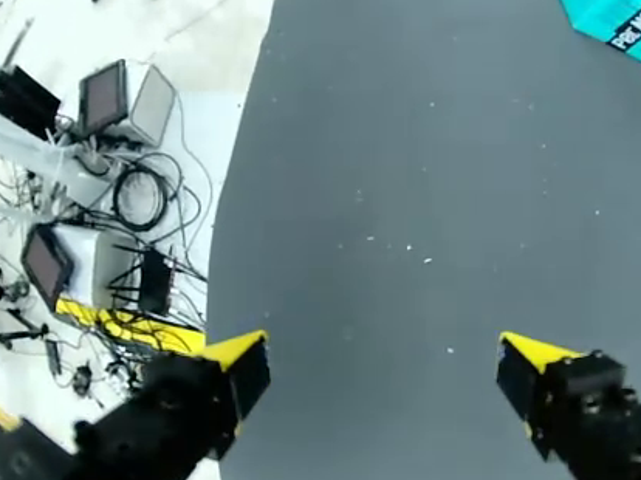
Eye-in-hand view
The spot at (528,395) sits 0.08 metres from the camera.
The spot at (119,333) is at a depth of 1.06 metres.
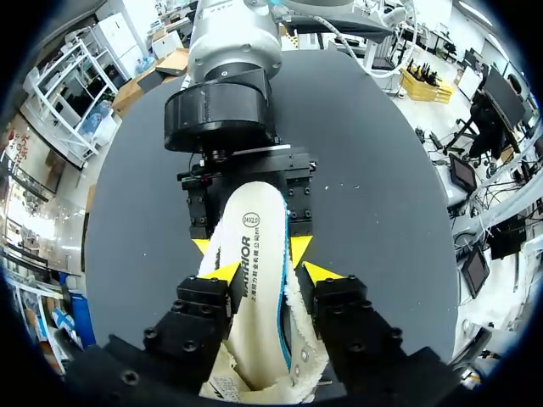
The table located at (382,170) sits 0.20 metres from the camera.
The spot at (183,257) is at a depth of 0.19 metres.
